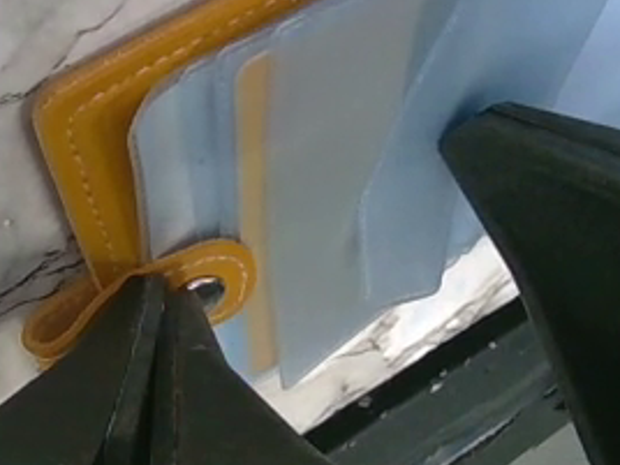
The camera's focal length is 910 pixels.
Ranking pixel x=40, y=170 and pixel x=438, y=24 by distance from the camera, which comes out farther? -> pixel x=438, y=24
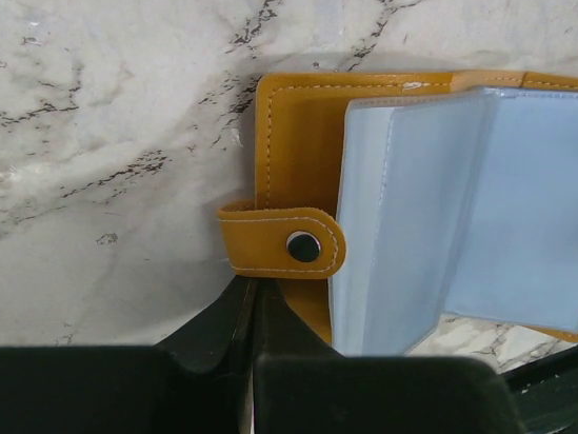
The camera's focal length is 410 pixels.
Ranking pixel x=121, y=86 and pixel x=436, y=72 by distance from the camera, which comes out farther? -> pixel x=436, y=72
